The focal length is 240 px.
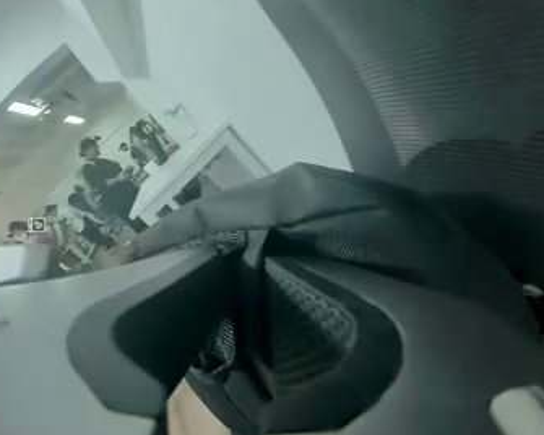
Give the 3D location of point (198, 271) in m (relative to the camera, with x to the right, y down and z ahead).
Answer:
(-0.026, 0.021, 0.090)

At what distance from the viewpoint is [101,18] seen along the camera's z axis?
628mm

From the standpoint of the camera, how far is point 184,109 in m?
1.505

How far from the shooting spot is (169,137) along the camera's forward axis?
1943mm

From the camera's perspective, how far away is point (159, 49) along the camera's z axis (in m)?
0.847

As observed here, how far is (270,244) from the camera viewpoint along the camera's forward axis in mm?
111

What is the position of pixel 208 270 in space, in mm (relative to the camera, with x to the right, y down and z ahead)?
(-24, 21, 96)

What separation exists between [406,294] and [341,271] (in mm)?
24

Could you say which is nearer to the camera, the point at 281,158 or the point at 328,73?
the point at 328,73

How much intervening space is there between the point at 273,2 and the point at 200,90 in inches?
33.05

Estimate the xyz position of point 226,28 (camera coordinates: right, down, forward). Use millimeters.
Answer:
(-92, -406, 419)

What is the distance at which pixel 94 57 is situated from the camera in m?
1.458

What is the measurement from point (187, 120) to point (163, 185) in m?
0.852

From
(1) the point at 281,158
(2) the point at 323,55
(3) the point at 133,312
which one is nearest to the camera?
(3) the point at 133,312

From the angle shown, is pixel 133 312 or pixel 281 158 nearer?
pixel 133 312

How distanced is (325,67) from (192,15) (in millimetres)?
478

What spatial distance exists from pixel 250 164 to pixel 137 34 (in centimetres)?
91.7

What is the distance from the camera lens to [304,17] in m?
0.202

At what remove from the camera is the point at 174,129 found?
5.869 ft

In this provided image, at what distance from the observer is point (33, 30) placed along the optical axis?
1.095 metres

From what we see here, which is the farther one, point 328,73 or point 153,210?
point 153,210

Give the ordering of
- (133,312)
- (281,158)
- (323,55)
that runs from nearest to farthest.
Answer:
(133,312) → (323,55) → (281,158)

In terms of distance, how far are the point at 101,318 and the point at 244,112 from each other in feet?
2.734
